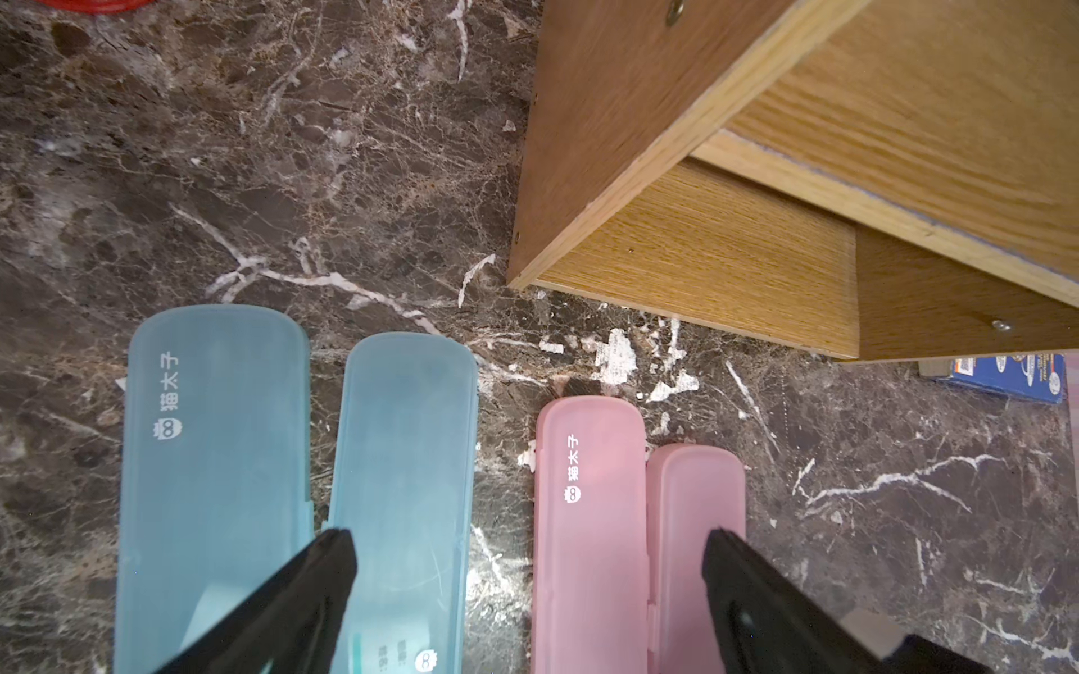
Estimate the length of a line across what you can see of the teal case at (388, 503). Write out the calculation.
Physical size ≈ 7.4 cm
Endpoints: (331, 500), (470, 509)
Size in the image = √((470 − 331)² + (509 − 500)²) = 139 px
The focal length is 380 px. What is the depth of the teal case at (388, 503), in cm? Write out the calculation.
Distance from the camera = focal length × physical size ÷ size in the image = 380 × 7.4 ÷ 139 = 20.2 cm
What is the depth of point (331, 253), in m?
0.227
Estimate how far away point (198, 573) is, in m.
0.177
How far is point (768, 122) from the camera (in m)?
0.102
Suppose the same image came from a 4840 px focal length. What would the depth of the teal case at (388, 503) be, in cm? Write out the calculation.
Distance from the camera = focal length × physical size ÷ size in the image = 4840 × 7.4 ÷ 139 = 257.7 cm
